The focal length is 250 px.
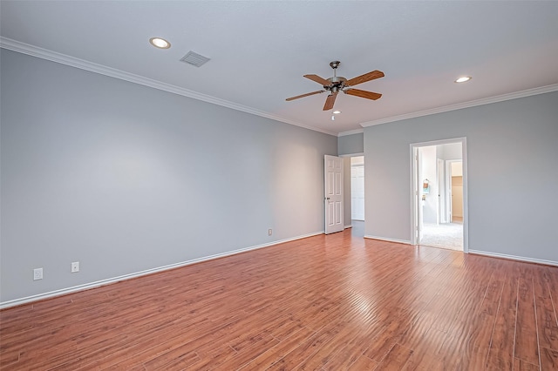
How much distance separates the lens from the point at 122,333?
86.6 inches

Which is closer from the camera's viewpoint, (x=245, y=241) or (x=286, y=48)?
(x=286, y=48)

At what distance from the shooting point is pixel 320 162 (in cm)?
659

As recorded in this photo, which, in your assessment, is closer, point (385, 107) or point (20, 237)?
point (20, 237)

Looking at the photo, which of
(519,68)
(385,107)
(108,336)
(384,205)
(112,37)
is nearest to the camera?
(108,336)

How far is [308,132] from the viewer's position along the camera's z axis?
6281 mm

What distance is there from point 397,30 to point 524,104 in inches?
133

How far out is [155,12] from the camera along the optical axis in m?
2.22

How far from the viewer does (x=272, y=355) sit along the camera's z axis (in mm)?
1894

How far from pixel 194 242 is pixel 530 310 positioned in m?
4.26

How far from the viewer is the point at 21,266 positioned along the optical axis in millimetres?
2727

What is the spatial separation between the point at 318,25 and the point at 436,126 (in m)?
3.86

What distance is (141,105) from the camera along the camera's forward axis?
141 inches

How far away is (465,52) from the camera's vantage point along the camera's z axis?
2.89m

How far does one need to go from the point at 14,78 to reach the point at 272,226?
4.33 meters

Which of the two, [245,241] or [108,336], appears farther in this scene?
[245,241]

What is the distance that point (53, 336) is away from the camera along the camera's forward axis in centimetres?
217

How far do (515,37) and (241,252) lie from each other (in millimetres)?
4765

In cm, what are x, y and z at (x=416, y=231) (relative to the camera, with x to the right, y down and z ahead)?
(295, 98, 536)

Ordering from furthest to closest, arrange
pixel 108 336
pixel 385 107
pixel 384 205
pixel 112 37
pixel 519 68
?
pixel 384 205, pixel 385 107, pixel 519 68, pixel 112 37, pixel 108 336

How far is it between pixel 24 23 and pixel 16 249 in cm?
230

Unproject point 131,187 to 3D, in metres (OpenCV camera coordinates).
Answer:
(-2.06, 0.03, 3.48)

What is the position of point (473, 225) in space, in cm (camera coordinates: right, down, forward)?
(360, 75, 462)
